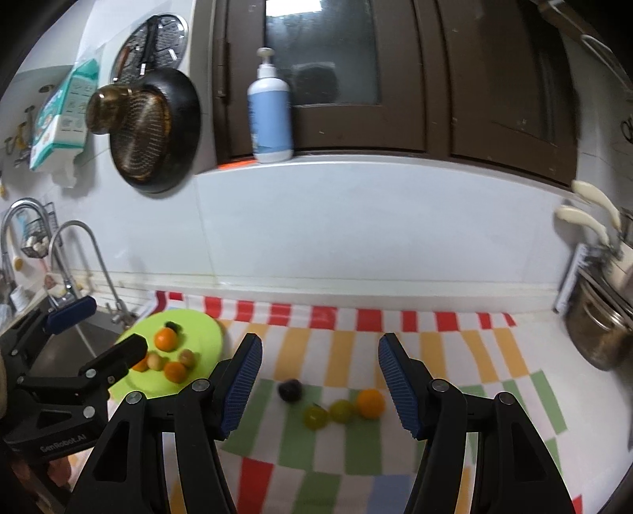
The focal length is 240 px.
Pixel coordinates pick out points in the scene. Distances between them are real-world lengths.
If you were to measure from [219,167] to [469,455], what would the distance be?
53.5 centimetres

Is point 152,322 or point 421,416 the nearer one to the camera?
point 421,416

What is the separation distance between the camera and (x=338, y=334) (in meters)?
0.369

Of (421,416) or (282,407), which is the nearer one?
(421,416)

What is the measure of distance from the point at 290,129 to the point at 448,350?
40.6 cm

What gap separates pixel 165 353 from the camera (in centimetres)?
31.8

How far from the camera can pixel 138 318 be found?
0.408 metres

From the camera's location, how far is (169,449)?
0.185 metres

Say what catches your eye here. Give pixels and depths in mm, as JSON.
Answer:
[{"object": "orange", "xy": [371, 403], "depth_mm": 234}, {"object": "dark plum", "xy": [290, 389], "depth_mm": 258}, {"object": "round lime-green plate", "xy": [206, 336], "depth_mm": 346}]

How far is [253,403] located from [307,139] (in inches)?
15.49

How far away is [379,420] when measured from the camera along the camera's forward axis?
23.6 cm

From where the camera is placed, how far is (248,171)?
1.066 ft

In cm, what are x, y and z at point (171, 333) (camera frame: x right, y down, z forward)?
(-23.3, 9.6, 32.4)

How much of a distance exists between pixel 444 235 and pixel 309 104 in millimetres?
301

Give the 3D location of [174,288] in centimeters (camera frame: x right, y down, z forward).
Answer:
(-29.7, 3.4, 43.4)

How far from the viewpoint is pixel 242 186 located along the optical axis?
33.8cm

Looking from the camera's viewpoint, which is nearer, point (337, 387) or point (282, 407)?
point (282, 407)

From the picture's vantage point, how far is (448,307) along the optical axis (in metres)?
0.375
